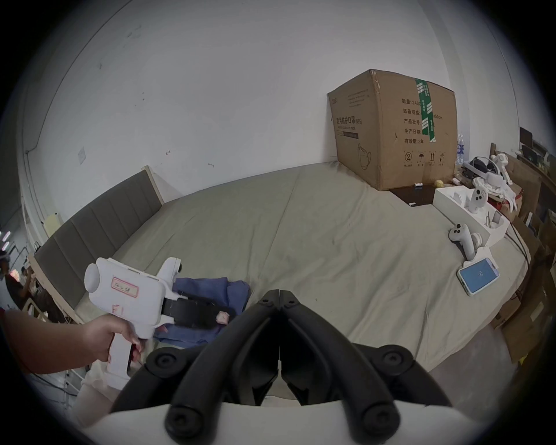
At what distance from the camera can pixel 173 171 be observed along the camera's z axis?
3.753 feet

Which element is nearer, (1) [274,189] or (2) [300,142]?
(1) [274,189]

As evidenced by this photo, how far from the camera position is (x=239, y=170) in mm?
1170

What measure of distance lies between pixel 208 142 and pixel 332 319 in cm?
125.3

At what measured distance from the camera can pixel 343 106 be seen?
712mm

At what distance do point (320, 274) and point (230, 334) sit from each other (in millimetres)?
306

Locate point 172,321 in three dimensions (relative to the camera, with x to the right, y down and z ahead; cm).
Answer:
(-12.9, 12.1, 15.2)

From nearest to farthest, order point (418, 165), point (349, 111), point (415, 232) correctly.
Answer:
point (415, 232) → point (418, 165) → point (349, 111)

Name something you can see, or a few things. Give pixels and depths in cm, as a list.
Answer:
- folded blue shirt (236,294): 29.9 cm

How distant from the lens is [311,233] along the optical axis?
0.464 meters

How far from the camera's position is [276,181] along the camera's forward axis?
0.921 metres

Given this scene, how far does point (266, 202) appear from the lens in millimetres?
706

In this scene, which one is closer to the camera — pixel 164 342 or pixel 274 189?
pixel 164 342

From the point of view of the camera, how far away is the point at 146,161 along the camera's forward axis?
3.511 ft

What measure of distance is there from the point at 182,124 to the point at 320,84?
1.030 meters

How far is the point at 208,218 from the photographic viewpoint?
70.3 centimetres

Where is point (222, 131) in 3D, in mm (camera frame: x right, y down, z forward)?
(-393, -643, 1012)

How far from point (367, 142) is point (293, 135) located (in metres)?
0.585
